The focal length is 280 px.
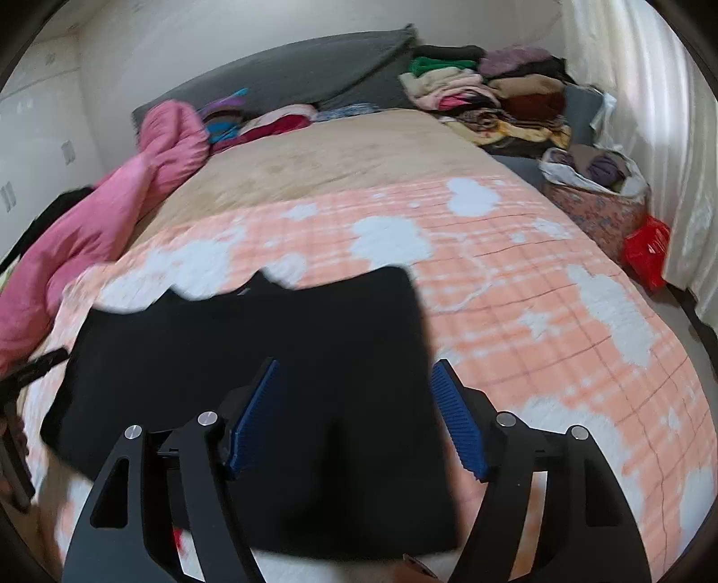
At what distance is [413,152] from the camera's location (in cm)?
62.5

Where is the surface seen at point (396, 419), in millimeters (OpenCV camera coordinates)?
(24, 74, 151)

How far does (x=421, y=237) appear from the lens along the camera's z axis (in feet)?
1.068

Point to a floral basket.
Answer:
[597, 206]

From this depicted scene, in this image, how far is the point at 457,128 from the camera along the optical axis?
1081 mm

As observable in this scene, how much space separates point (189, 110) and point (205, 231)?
1513 mm

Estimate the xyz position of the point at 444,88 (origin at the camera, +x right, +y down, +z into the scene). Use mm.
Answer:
(424, -1000, 1008)

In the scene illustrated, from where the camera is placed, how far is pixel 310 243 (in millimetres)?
353

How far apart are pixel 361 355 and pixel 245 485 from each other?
0.393ft

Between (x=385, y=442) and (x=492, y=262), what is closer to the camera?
(x=385, y=442)

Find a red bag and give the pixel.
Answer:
(646,255)

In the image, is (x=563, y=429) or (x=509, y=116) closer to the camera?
(x=563, y=429)

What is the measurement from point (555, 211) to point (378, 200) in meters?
0.304

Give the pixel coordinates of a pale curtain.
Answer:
(650,90)

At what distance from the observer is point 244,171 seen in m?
0.759

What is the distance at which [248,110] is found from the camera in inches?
54.99

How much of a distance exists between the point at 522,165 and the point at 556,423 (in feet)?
4.559

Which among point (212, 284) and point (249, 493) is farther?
point (212, 284)

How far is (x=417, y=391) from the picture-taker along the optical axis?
162 mm

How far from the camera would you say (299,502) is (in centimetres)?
12.2
